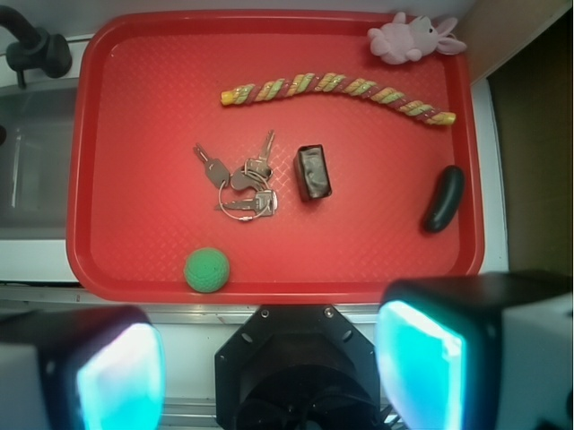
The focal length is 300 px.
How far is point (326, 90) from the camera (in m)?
0.304
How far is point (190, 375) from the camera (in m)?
0.297
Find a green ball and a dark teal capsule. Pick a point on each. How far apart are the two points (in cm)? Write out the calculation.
Green ball: at (206, 269), depth ≈ 27.2 cm
Dark teal capsule: at (444, 199), depth ≈ 28.5 cm
Offset in the image plane ≈ 23.9 cm
Depth offset = 28.5 - 27.2 = 1.3 cm
Total distance = sqrt(offset in the image plane^2 + depth offset^2) = sqrt(23.9^2 + 1.3^2) = 23.9 cm
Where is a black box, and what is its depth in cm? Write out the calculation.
Pixel: (314, 170)
Edge pixels: (306, 146), (317, 199)
Span in the image = sqrt((317 - 306)^2 + (199 - 146)^2) = 54 px
Actual span ≈ 4.9 cm
Depth = focal length * actual span / span in the image = 300 * 4.9 / 54 = 27.2 cm
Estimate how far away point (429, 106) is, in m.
0.297
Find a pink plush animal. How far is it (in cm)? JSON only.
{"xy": [410, 38], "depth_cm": 28.5}
